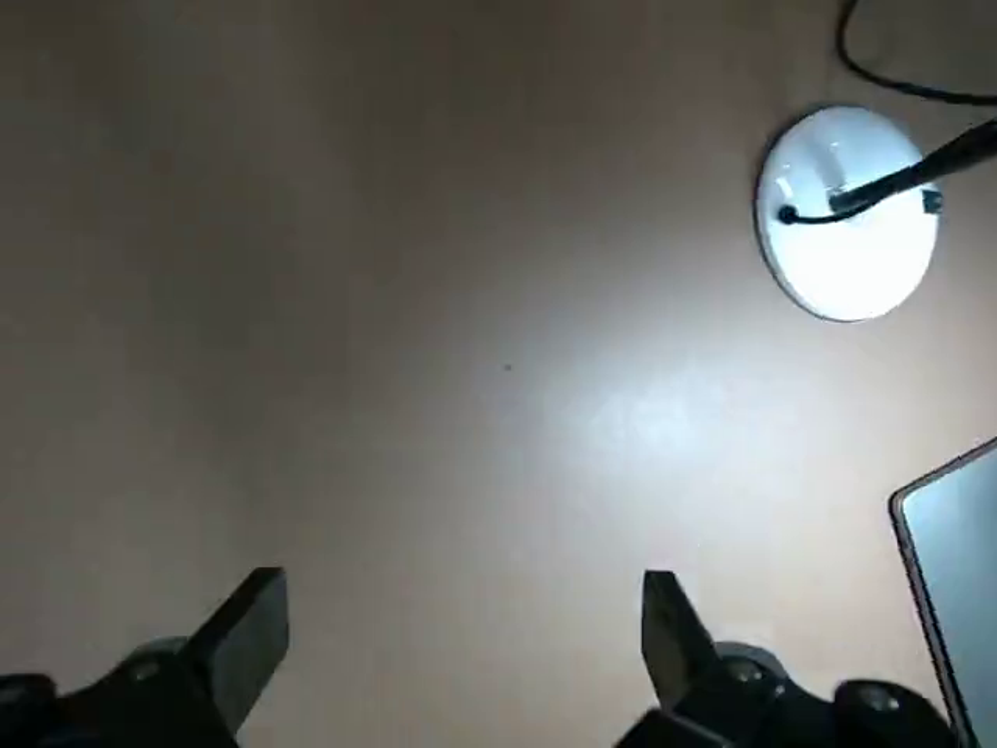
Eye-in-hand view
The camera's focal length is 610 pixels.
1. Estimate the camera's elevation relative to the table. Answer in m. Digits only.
0.324
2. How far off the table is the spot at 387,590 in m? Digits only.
0.000
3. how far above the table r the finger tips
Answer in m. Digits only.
0.172
